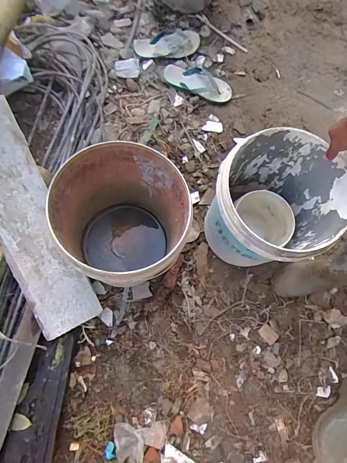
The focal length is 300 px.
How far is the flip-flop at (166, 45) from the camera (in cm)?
117.1
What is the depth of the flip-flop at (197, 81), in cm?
115.2
